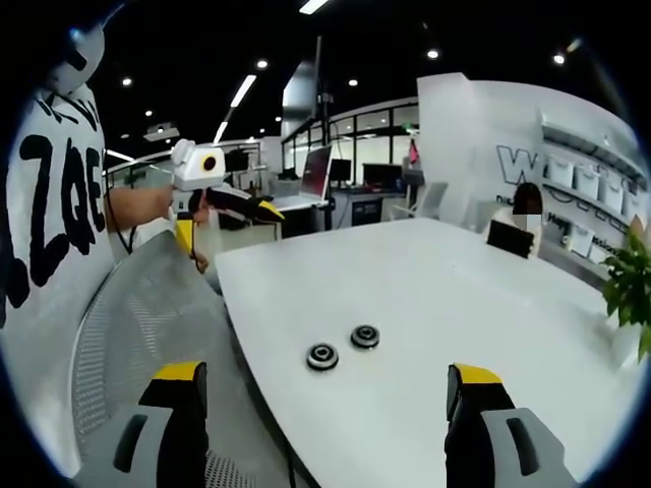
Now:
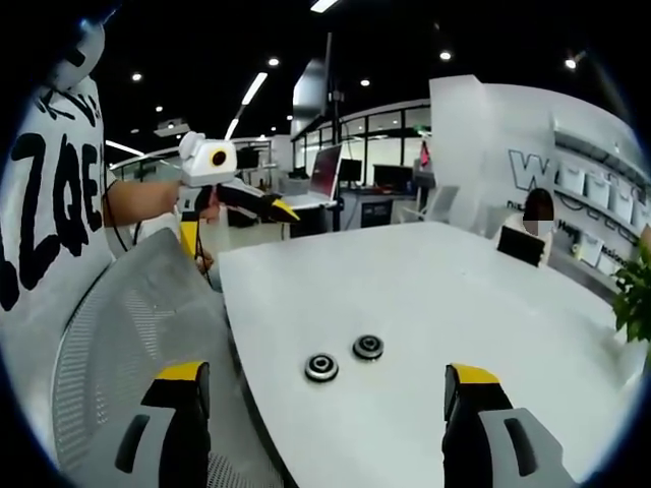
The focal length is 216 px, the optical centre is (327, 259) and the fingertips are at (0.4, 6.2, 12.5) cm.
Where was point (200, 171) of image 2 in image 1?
[192, 176]
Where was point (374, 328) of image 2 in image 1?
[370, 320]
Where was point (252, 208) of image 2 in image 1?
[242, 211]
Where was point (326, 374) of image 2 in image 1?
[326, 363]
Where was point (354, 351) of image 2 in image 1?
[352, 340]
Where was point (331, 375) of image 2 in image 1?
[332, 363]
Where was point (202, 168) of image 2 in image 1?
[194, 173]
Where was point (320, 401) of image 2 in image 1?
[322, 389]
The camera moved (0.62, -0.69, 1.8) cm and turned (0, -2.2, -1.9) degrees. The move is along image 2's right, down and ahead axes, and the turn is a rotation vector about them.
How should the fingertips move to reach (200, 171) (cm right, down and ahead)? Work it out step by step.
Same point in image 1: (192, 176)
Lens distortion: too large to triangulate
Estimated depth ≈ 23.1 cm
Right of the camera ≈ -16.6 cm
Down from the camera ≈ -11.6 cm
Offset = (right, down, depth) - fingertips = (-16.6, -11.6, 23.1) - (0.4, 6.2, 12.5) = (-17.0, -17.8, 10.6) cm
If I closed now, would that point be between the fingertips? no
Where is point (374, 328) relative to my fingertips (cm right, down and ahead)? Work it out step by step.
Same point in image 1: (370, 320)
Lens distortion: small
Without the rotation = (370, 320) rotated by (0, 2.2, 1.9) degrees = (377, 322)
Parallax in y = 322 - 328 = -6 px, too small to triangulate
Estimated depth ≈ 34.1 cm
Right of the camera ≈ 7.9 cm
Down from the camera ≈ 11.5 cm
Offset = (right, down, depth) - fingertips = (7.9, 11.5, 34.1) - (0.4, 6.2, 12.5) = (7.5, 5.3, 21.6) cm
If I closed now, would that point be between the fingertips? no
